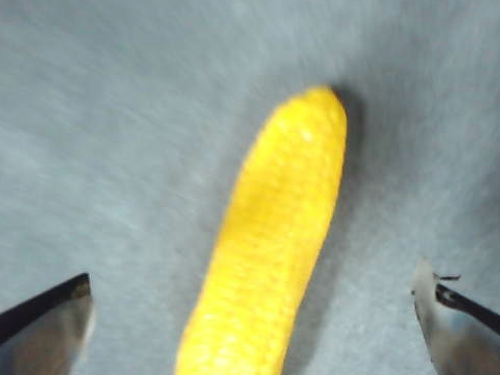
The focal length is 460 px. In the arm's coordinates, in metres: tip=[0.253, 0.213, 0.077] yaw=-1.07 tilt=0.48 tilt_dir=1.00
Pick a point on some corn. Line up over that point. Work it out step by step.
Corn: pixel (235, 338)
Where the gripper would land: (279, 274)
Error right in the image ≈ -0.015 m
Error up in the image ≈ -0.023 m
Image right, in the arm's axes = (cos(yaw), sin(yaw)) = (cos(-1.07), sin(-1.07)) = (0.480, -0.877)
Image up, in the arm's axes = (-sin(yaw), cos(yaw)) = (0.877, 0.480)
Move = error right × image right + error up × image up = -0.015 × (0.480, -0.877) + (-0.023) × (0.877, 0.480) = (-0.027, 0.002) m
New position = tip + move = (0.253, 0.213) + (-0.027, 0.002) = (0.226, 0.215) m
Distance to move = √((-0.027)² + 0.002²) = 0.027 m
Lined up to begin with (within 0.02 m)? 0.027 ≥ 0.02, so no
